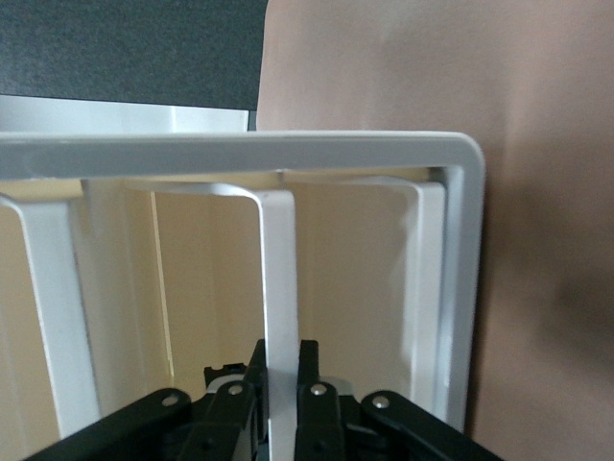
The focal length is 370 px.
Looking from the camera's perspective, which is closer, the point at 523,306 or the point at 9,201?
the point at 9,201

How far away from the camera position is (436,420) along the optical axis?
0.102 metres

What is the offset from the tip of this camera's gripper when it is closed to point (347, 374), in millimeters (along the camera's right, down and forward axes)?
(37, 36, 96)

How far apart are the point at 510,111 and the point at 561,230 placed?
0.050 m

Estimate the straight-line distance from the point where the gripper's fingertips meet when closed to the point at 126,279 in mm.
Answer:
85

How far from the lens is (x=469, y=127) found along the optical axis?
16.6 cm

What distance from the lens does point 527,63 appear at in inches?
5.41

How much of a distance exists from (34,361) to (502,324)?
24.4 centimetres

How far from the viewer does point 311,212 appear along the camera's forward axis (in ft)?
0.978

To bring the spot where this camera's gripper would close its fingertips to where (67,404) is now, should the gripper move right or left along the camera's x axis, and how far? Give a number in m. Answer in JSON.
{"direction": "left", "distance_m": 0.068}

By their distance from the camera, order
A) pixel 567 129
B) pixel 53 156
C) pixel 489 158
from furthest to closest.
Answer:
1. pixel 489 158
2. pixel 567 129
3. pixel 53 156

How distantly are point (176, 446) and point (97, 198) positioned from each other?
0.088 metres

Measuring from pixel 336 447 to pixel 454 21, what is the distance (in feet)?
0.595

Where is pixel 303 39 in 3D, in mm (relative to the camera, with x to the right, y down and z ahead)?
(-6, -189, 360)

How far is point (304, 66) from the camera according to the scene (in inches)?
14.19

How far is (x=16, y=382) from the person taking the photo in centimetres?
20.7

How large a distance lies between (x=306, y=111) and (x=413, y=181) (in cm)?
24.1

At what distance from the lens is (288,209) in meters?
0.123

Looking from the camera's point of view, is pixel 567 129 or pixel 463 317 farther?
pixel 463 317

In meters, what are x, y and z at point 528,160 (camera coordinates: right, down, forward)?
(0.082, -0.028, 0.139)

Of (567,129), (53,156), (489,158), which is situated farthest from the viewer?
(489,158)

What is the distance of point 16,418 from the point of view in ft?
0.693

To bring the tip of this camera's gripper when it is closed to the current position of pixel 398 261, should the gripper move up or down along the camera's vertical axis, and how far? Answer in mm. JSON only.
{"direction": "up", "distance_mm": 50}

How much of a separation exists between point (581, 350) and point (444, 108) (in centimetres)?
11.8

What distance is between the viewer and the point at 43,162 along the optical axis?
99mm

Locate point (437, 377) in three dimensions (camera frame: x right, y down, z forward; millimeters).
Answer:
(57, 63, 164)

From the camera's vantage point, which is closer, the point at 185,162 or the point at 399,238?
the point at 185,162
